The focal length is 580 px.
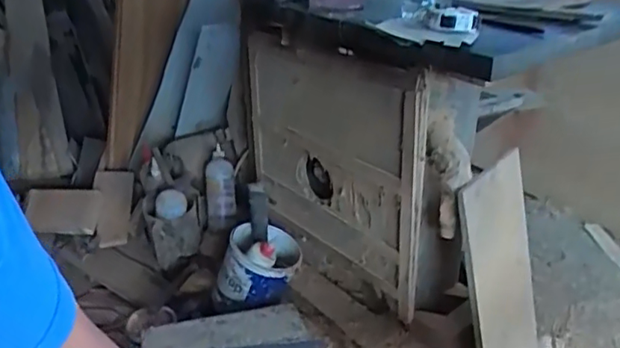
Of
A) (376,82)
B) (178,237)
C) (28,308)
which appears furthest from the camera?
(178,237)

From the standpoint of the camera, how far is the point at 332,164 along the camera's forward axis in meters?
1.45

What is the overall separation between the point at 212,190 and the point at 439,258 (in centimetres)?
85.7

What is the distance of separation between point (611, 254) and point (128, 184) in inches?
67.43

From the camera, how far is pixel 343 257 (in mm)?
1474

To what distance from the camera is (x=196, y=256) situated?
5.793 feet

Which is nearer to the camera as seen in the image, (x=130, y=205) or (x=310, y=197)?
(x=310, y=197)

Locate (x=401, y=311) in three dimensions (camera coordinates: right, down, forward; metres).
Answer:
(0.207, 0.309, 1.318)

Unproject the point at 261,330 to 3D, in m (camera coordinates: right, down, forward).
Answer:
(-0.110, 0.357, 1.330)

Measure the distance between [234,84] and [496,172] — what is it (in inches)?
43.38

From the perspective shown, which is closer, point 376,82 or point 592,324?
point 376,82

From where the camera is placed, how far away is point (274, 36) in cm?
164.5

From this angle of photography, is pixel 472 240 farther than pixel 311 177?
No

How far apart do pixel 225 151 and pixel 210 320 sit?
854 millimetres

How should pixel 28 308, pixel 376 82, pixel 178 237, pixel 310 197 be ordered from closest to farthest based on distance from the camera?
pixel 28 308
pixel 376 82
pixel 310 197
pixel 178 237

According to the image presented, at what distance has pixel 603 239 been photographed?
1877 mm

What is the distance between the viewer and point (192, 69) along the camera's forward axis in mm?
2166

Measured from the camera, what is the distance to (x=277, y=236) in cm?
161.3

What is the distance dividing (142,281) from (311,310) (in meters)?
0.60

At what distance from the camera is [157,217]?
69.29 inches

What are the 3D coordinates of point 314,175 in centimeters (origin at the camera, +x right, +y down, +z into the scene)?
(1.1, 0.3, 161.6)

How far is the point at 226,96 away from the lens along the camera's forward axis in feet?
6.85

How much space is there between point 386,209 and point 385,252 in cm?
10.2
